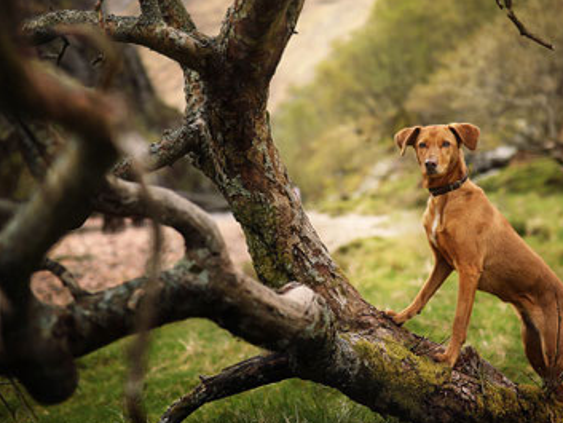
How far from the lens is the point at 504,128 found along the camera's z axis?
17977mm

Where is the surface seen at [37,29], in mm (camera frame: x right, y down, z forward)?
(-1436, -1084, 2829)

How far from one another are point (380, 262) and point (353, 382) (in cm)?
747

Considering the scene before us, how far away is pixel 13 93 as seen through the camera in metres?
1.35

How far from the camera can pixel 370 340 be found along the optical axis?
9.69 feet

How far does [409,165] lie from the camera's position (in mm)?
25297

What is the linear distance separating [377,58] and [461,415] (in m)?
32.7

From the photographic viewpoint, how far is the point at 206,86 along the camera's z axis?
120 inches

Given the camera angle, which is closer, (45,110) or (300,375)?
(45,110)

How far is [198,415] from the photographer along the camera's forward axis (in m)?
4.18

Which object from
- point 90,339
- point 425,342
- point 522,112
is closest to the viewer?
point 90,339

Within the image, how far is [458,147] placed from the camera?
3.63 m

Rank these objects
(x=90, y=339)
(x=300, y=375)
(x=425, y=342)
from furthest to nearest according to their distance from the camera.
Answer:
(x=425, y=342), (x=300, y=375), (x=90, y=339)

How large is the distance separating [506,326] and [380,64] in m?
29.7

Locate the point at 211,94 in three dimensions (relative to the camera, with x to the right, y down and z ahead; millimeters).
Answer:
(-447, -760, 3033)

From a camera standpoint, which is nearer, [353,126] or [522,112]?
[522,112]

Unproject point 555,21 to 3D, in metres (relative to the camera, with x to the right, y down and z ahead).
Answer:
(8.99, -6.21, 14.19)

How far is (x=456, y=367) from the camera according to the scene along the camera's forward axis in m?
3.16

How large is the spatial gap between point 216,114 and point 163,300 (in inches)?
57.6

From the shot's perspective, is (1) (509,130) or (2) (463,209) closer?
(2) (463,209)

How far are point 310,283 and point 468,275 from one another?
121 centimetres

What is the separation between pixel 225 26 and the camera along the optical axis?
2819 millimetres

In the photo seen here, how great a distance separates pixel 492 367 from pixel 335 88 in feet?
111
